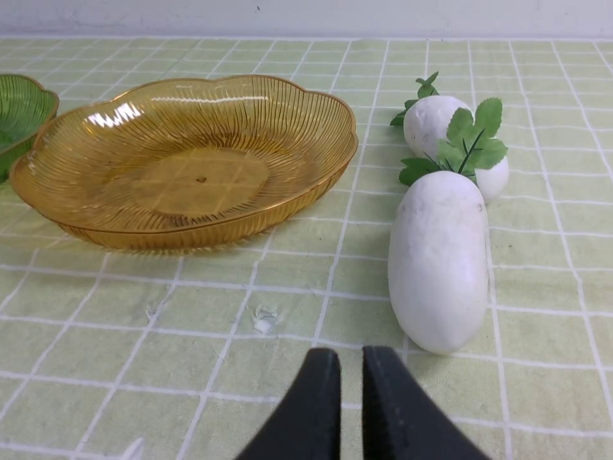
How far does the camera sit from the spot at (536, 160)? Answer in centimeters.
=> Close to 46.9 centimeters.
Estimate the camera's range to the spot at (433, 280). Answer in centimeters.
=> About 28.5 centimeters.
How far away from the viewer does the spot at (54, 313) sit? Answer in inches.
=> That's 13.9 inches.
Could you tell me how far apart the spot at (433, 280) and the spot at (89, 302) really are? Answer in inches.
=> It's about 8.2 inches.
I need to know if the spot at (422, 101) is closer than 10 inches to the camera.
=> No.
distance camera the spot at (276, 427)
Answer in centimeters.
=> 8.5 centimeters or so.
